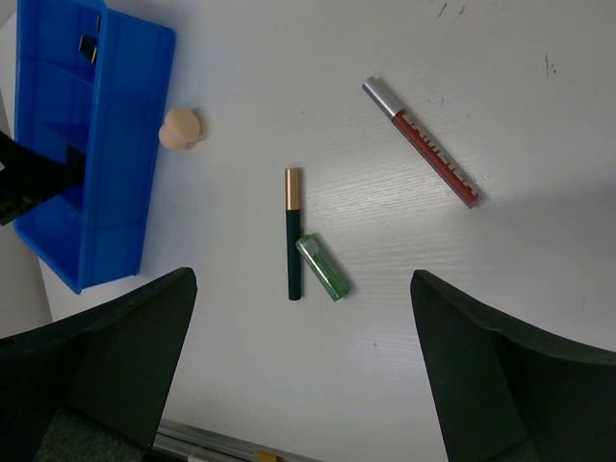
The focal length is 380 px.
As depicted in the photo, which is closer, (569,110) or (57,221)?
(569,110)

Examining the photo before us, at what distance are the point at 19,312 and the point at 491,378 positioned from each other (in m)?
0.886

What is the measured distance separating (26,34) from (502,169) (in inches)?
22.06

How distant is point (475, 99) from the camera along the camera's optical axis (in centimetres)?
27.4

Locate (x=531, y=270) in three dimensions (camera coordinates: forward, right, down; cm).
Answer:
(26.9, 15.5, 3.1)

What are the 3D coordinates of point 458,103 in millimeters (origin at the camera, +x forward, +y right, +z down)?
(281, 106, -93)

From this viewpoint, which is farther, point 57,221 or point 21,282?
point 21,282

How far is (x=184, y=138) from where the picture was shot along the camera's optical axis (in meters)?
0.419

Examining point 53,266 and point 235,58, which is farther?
point 53,266

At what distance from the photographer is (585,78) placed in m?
0.238

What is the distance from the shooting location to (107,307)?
0.101 meters

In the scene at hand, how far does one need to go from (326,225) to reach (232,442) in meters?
0.326

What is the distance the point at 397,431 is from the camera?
348 mm

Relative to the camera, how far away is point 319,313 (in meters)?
0.376

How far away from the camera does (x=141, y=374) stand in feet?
0.349

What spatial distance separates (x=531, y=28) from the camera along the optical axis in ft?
0.819

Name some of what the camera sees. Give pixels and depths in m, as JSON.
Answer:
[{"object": "table", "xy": [462, 252], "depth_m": 0.294}, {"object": "sponge", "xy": [180, 128], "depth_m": 0.412}]

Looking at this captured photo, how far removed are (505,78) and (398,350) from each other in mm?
233
